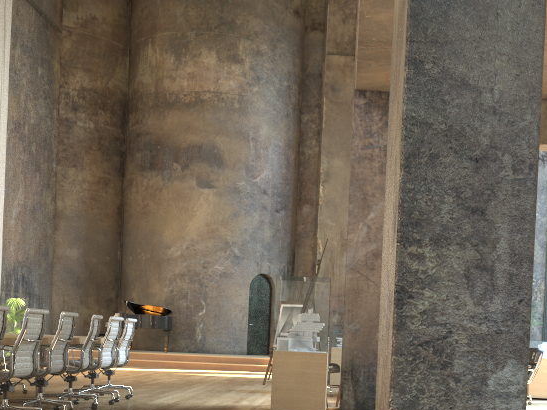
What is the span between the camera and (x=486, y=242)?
2.80 m

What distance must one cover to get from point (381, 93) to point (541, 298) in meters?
7.59

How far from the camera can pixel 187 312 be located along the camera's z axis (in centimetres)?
2404

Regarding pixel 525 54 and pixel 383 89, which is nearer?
pixel 525 54

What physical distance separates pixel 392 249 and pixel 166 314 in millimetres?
20724

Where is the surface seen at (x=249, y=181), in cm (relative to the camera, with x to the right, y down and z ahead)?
(-64, -61, 2478)

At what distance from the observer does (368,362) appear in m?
10.3

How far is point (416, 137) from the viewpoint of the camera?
2867 mm

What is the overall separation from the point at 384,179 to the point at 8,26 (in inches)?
529

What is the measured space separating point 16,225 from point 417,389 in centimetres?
2049

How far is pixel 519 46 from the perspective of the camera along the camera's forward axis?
2886 millimetres

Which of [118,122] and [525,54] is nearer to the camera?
[525,54]

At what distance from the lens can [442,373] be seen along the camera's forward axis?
2.75 meters

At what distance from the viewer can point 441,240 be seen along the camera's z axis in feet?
9.23

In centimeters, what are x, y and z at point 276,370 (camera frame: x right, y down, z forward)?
(2, 178, 947)

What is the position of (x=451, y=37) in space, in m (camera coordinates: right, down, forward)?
(0.57, -0.53, 2.91)

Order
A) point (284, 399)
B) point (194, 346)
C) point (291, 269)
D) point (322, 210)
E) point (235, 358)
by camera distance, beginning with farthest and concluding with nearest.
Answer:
point (291, 269)
point (194, 346)
point (235, 358)
point (322, 210)
point (284, 399)

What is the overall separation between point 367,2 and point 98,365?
16.4 ft

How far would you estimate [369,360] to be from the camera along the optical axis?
33.8ft

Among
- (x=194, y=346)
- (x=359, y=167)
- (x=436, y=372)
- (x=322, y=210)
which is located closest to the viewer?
(x=436, y=372)

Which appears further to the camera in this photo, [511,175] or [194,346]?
[194,346]

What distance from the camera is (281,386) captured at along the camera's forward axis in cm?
944

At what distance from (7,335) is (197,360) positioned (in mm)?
12626
